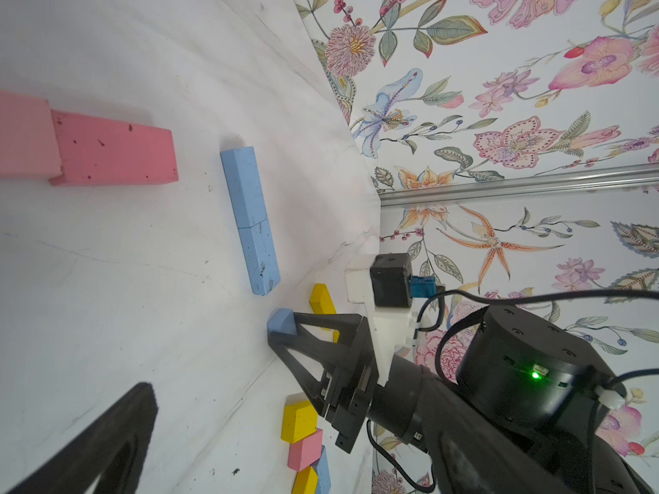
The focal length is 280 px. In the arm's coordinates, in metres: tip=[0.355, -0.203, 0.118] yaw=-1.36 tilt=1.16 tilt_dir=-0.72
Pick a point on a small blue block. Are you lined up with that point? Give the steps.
Small blue block: pixel (322, 466)
Spot straight below the gripper: (109, 357)
Offset right in the picture ≈ 0.257 m
Offset up in the picture ≈ -0.179 m
Picture right, in the arm's axes = (cos(yaw), sin(yaw)) = (cos(-1.36), sin(-1.36)) = (0.209, -0.978)
Picture up, in the arm's axes = (-sin(yaw), cos(yaw)) = (0.978, 0.209)
Move = offset right · picture right + offset up · picture up = 0.257 · (0.209, -0.978) + (-0.179) · (0.978, 0.209) = (-0.121, -0.289) m
New position = tip + move = (0.355, -0.203) + (-0.121, -0.289) = (0.234, -0.492) m
Distance to move = √((-0.121)² + (-0.289)²) = 0.313 m
Lined up (within 0.02 m)? 0.313 ≥ 0.02, so no
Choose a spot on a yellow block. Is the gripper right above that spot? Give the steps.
Yellow block: pixel (299, 419)
Spot straight below the gripper: (109, 357)
Offset right in the picture ≈ 0.194 m
Offset up in the picture ≈ -0.103 m
Picture right, in the arm's axes = (cos(yaw), sin(yaw)) = (cos(-1.36), sin(-1.36)) = (0.209, -0.978)
Picture up, in the arm's axes = (-sin(yaw), cos(yaw)) = (0.978, 0.209)
Move = offset right · picture right + offset up · picture up = 0.194 · (0.209, -0.978) + (-0.103) · (0.978, 0.209) = (-0.060, -0.211) m
New position = tip + move = (0.355, -0.203) + (-0.060, -0.211) = (0.295, -0.414) m
Distance to move = √((-0.060)² + (-0.211)²) = 0.219 m
Lined up (within 0.02 m)? 0.219 ≥ 0.02, so no
